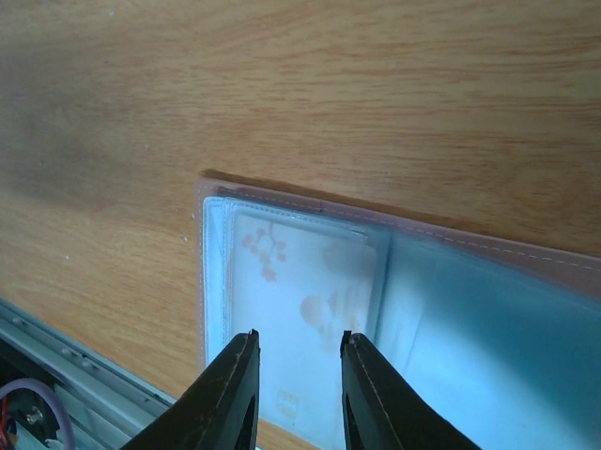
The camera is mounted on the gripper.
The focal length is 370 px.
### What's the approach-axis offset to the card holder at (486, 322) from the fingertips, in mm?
~13 mm

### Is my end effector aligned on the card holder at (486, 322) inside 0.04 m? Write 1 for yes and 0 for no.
0

